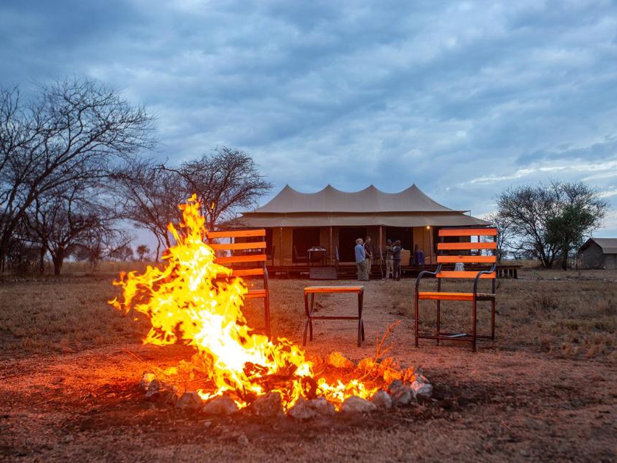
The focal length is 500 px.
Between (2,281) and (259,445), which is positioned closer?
(259,445)

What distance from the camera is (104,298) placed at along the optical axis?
33.1 ft

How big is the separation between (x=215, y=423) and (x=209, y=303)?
45.0 inches

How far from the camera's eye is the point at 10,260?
20.2m

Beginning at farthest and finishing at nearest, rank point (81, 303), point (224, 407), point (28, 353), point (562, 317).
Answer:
point (81, 303), point (562, 317), point (28, 353), point (224, 407)

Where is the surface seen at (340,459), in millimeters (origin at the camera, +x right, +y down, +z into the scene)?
(155, 1100, 2408)

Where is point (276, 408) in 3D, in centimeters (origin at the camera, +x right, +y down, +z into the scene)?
(-19, 108, 306)

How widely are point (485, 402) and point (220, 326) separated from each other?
1.94 metres

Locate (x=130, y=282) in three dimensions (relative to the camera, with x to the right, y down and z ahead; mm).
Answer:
(-1467, 422, 4170)

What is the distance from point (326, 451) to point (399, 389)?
0.90m

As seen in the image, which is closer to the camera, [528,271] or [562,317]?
[562,317]

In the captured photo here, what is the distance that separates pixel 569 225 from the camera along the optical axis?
96.4ft

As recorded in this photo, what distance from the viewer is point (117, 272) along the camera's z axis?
23.3m

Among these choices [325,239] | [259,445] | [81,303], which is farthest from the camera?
[325,239]

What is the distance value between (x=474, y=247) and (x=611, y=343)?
1719 mm

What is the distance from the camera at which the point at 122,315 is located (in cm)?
774

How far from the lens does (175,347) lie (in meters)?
5.38

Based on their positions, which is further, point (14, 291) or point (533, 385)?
point (14, 291)

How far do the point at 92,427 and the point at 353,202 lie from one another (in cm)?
2251

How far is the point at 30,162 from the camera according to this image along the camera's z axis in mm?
15816

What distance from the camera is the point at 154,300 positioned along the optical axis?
410 centimetres

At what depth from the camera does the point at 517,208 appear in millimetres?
32148

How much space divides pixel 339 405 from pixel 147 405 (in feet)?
4.14
